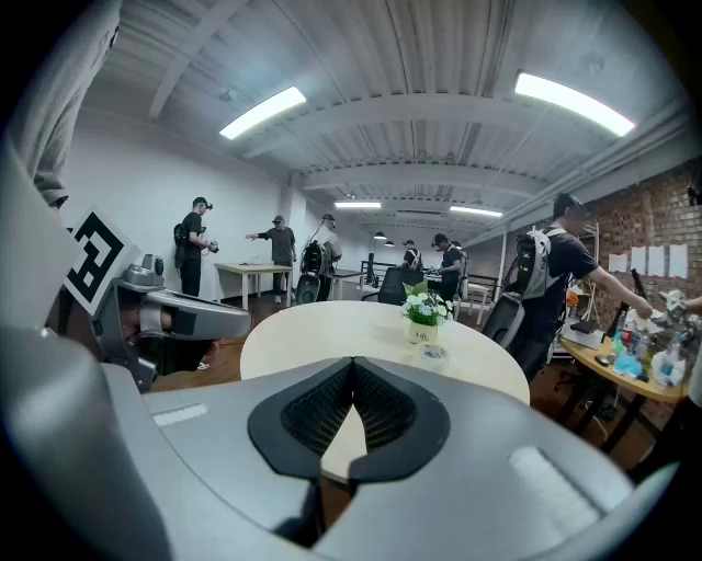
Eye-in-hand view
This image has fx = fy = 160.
**how far away is the point at (205, 334) from the camera in this shot
Use m. Round it.**
I'd say 0.1 m.

**Distance of the point at (427, 240) from the lens (m)? Round it.**
About 5.0 m from the camera.

**Find the depth of the point at (388, 176). Use m. Round it.**
Roughly 2.9 m from the viewpoint.

**depth of the point at (228, 264)
Use m. Round it.**
Estimated at 2.4 m.

**Is the point at (387, 315) further away from the camera than the point at (430, 209)?**
No.

**depth from camera for the point at (382, 179)
Use m. Round it.**
That's 3.0 m.

**Determine the distance from the point at (387, 315) to the point at (427, 240). Use m. Round it.**
Looks like 4.8 m.

